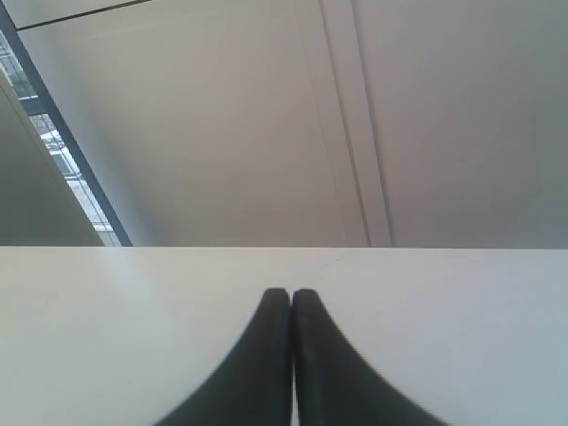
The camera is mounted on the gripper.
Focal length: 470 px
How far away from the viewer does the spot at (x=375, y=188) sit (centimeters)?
119.0

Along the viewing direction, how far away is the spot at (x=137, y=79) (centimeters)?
123.1

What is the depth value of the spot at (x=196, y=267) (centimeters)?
79.4

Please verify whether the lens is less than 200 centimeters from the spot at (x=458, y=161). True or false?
True.

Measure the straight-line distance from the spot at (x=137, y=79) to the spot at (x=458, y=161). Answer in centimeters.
83.5

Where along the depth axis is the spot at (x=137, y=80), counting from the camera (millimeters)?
1234

